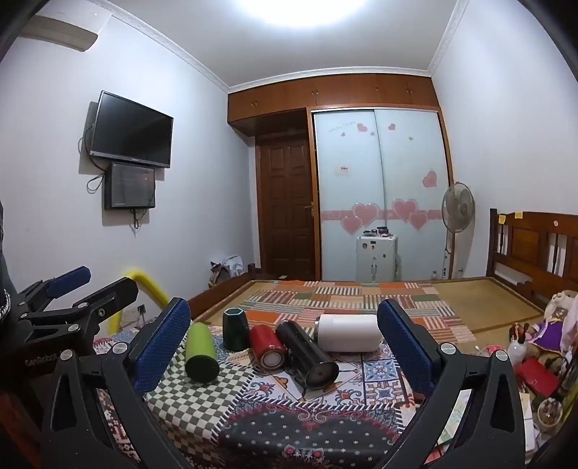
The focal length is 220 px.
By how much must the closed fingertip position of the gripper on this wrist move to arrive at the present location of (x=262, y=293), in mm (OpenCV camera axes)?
(-130, 304, 1248)

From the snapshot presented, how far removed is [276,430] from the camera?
0.226 meters

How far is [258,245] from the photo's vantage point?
10.584ft

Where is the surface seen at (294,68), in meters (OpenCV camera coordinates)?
(0.136, -1.954, 1.985)

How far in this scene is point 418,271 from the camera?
2.031 metres

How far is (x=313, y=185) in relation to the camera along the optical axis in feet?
7.470

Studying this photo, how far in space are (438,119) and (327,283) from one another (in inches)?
85.55

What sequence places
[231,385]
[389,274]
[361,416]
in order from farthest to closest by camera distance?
[389,274], [231,385], [361,416]

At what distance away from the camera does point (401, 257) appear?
6.839 ft

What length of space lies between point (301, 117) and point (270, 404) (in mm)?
2764

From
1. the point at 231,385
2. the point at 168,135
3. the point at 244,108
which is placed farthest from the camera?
the point at 244,108

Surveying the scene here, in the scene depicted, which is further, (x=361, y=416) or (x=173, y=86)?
(x=173, y=86)

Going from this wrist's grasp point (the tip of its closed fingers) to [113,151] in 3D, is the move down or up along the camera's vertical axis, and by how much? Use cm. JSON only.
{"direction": "up", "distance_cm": 57.3}

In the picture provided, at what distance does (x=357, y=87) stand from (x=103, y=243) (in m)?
2.740

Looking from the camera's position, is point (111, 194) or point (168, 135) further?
point (168, 135)

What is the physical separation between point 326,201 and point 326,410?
2.172m

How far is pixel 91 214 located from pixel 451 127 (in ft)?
10.175

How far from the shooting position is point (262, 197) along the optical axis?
10.276 ft

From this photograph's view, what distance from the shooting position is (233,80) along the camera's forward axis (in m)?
2.177

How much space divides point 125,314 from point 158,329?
1.515 meters

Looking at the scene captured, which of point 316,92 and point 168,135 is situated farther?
point 316,92

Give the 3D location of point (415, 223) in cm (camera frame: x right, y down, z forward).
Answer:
(136.3, -16.8, 200.6)

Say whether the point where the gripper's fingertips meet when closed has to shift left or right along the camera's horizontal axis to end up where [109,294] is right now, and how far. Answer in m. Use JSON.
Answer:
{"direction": "left", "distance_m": 0.110}

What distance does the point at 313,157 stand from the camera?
2.245m

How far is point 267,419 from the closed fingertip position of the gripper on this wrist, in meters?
0.262

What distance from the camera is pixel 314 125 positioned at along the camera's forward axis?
2.215 metres

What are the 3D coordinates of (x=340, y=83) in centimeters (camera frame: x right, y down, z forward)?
(65.3, -176.5, 200.9)
